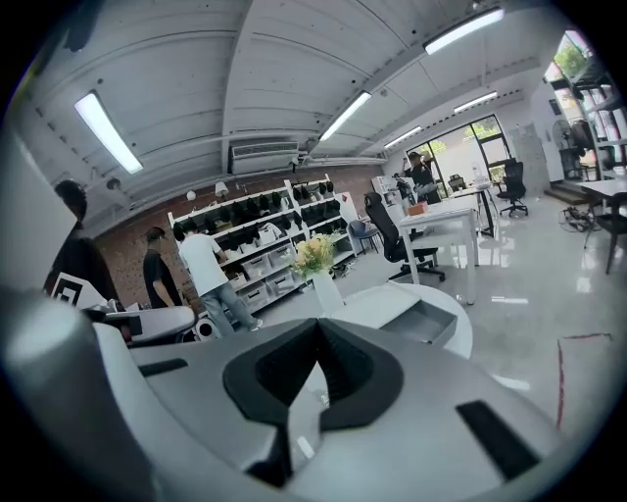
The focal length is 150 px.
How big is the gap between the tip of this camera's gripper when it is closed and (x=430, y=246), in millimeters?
1296

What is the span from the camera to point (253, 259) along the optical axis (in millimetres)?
2127

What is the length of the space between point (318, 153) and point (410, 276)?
3.682 metres

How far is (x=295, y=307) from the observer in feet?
6.822

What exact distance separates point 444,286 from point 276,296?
2262mm

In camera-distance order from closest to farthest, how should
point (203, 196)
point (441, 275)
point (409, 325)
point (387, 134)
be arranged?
point (409, 325) < point (441, 275) < point (203, 196) < point (387, 134)

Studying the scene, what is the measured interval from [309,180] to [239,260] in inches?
99.07

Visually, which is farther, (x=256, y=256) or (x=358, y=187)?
(x=358, y=187)

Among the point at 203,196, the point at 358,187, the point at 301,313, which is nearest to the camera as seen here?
the point at 301,313

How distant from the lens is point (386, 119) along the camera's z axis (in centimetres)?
268.8

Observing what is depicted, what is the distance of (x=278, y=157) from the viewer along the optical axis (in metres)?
2.604

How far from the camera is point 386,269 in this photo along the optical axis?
86.67 inches

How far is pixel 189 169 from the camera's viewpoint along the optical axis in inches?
78.43

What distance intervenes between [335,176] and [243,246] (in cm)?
315.3

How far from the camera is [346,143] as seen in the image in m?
3.530

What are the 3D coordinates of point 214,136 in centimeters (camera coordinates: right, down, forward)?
(-159.5, -167.1, 164.3)

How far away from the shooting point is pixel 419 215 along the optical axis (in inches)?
44.48

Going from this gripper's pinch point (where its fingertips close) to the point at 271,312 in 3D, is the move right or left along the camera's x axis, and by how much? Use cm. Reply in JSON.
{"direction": "left", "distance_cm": 73.4}

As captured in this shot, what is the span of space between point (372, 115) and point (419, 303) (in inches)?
148.94

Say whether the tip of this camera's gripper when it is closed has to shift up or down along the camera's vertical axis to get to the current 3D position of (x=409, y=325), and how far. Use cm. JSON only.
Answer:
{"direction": "down", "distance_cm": 14.1}

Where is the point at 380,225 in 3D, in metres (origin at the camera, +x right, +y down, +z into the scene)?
(0.640, -0.222, 1.448)

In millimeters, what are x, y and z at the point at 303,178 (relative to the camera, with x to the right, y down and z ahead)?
(-385, -1669, 3433)

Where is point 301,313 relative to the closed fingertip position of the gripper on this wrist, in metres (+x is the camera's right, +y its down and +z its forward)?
(-0.229, 0.848, 1.763)

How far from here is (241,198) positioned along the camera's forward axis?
2.106 meters

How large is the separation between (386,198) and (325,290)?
197.69 inches

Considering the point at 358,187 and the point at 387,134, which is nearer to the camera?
the point at 387,134

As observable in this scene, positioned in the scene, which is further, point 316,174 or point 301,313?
point 316,174
